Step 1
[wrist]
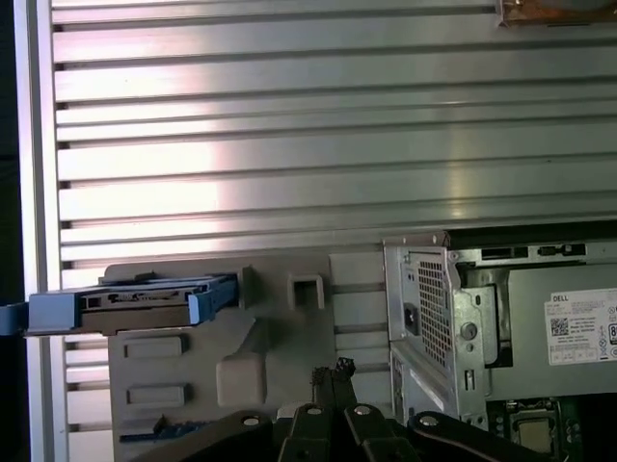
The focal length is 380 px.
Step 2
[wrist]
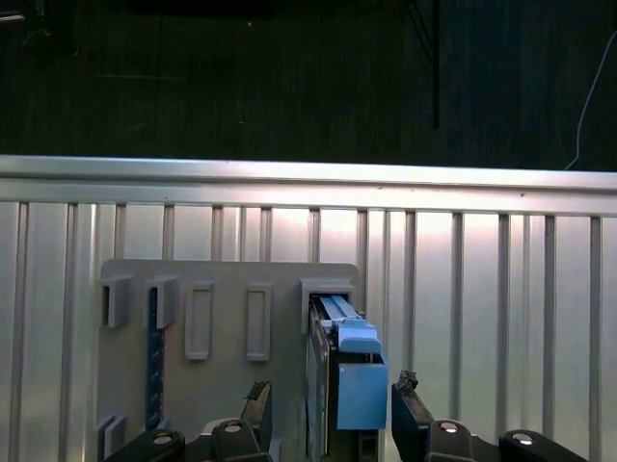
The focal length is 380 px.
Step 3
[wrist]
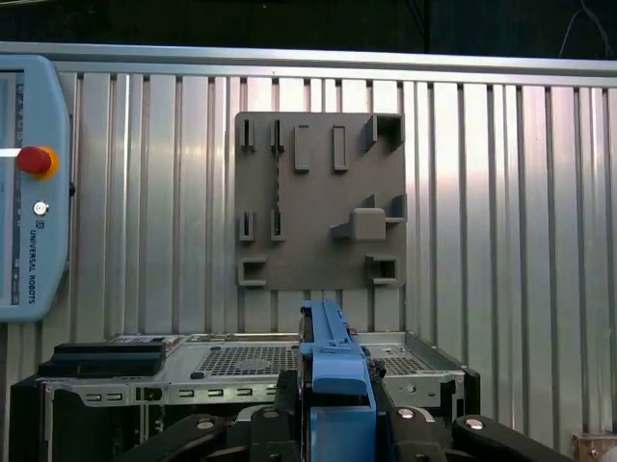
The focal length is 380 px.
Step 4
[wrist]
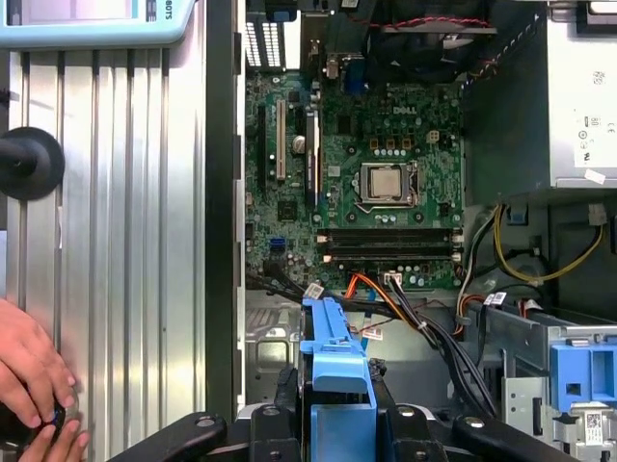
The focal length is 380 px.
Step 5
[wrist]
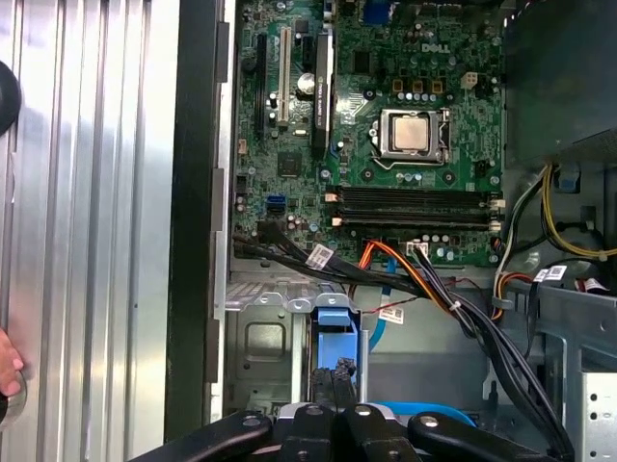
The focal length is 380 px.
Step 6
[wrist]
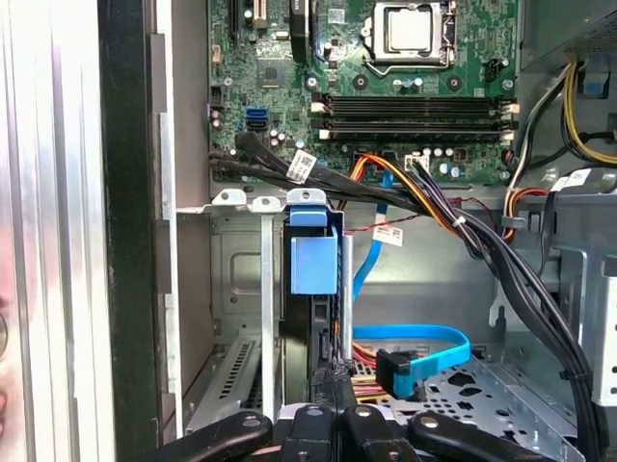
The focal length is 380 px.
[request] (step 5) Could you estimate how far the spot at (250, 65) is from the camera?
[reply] 33.9 cm
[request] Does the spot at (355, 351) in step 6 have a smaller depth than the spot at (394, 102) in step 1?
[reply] yes
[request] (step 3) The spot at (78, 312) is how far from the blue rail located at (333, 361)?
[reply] 42.6 cm
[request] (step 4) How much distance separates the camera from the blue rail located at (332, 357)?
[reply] 13.1 cm
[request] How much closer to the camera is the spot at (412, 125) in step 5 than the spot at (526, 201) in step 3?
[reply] 14.4 cm
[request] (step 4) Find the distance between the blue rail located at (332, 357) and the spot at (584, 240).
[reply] 37.4 cm
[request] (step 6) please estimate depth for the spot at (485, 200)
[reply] 31.8 cm
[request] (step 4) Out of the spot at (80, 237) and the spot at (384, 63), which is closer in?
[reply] the spot at (384, 63)
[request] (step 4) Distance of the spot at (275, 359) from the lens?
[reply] 43.3 cm
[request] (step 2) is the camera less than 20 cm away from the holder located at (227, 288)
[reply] no
